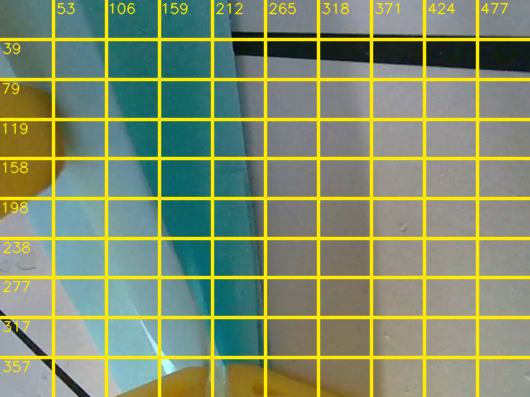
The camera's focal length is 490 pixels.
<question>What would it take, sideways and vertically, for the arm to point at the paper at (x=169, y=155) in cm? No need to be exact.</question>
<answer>left 1 centimetre, then up 4 centimetres</answer>
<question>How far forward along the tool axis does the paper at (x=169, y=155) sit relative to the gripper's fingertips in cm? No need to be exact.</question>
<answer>approximately 2 centimetres</answer>
